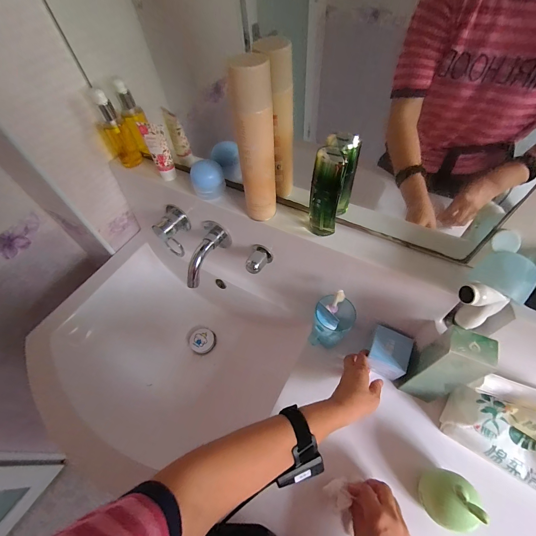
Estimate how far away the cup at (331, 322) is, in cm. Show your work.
Edges: (330, 294), (330, 348)
Physical span ~ 10.0 cm
Span in pixels = 348 - 294 = 54 px
Focal length ~ 270 px
Distance from the camera = focal length * physical span / span in pixels = 270 * 10.0 / 54 = 50.0 cm
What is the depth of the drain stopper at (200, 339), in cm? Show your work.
Edges: (188, 340), (216, 340)
Physical span ~ 7.4 cm
Span in pixels = 216 - 188 = 28 px
Distance from the camera = focal length * physical span / span in pixels = 270 * 7.4 / 28 = 71.4 cm
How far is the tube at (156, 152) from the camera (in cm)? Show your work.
Edges: (147, 123), (172, 180)
Physical span ~ 11.8 cm
Span in pixels = sqrt((172 - 147)**2 + (180 - 123)**2) = 62 px
Distance from the camera = focal length * physical span / span in pixels = 270 * 11.8 / 62 = 51.4 cm
